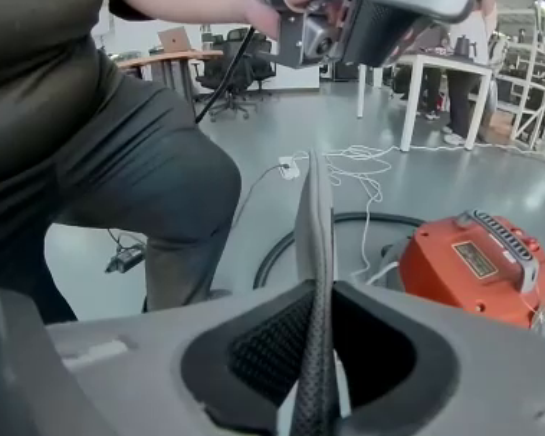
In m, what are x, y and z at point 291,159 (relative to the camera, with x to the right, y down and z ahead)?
(0.106, -0.352, 1.274)

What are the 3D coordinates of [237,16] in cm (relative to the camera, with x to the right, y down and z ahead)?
(-4.9, -20.6, 17.2)

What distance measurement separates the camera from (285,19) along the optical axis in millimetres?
133

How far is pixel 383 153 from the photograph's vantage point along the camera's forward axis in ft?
4.17

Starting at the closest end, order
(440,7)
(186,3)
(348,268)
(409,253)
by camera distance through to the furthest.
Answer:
1. (440,7)
2. (186,3)
3. (409,253)
4. (348,268)

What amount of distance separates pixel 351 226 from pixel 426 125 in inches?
71.62

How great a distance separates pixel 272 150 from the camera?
145.0 centimetres

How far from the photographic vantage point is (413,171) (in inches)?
41.66

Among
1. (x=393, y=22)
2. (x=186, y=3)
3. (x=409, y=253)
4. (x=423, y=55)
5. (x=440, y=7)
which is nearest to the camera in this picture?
(x=440, y=7)

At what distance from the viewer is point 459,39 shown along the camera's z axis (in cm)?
77.1

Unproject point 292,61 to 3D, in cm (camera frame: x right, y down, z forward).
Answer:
(1.2, -13.4, 15.7)

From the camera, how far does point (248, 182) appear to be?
1158 mm

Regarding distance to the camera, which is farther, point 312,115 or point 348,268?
point 312,115

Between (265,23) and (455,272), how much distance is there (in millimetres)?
323

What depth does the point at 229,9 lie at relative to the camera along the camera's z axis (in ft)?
0.54

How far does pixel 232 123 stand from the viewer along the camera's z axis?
6.795ft

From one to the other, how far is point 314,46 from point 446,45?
199.0 cm

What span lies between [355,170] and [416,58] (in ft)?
2.59

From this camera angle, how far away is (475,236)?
0.21 metres

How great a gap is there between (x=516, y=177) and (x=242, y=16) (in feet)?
5.89

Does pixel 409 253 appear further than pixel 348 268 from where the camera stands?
No

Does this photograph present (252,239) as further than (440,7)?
Yes

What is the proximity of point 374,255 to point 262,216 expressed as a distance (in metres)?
0.47
